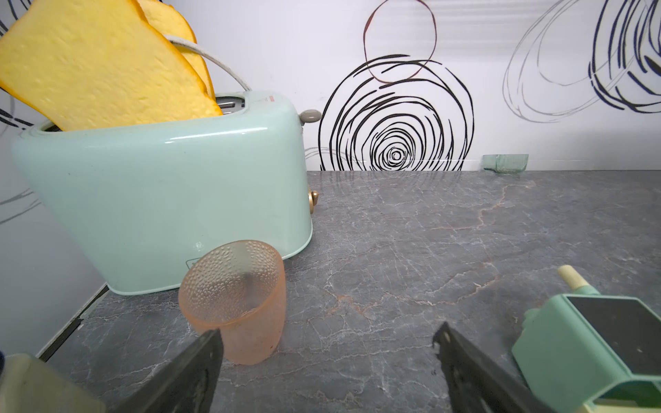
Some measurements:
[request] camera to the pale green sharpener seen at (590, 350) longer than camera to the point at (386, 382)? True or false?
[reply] False.
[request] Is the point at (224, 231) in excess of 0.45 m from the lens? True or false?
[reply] False.
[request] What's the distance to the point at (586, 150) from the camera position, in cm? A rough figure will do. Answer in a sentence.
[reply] Relative to the camera, the point at (586, 150) sits at a depth of 47 cm.
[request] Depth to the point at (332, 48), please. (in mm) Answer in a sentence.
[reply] In camera coordinates, the point at (332, 48) has a depth of 396 mm.
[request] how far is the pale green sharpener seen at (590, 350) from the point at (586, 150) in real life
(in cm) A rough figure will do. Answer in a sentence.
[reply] The estimated distance from the pale green sharpener seen at (590, 350) to the point at (586, 150) is 54 cm.
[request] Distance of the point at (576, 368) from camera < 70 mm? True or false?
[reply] False.
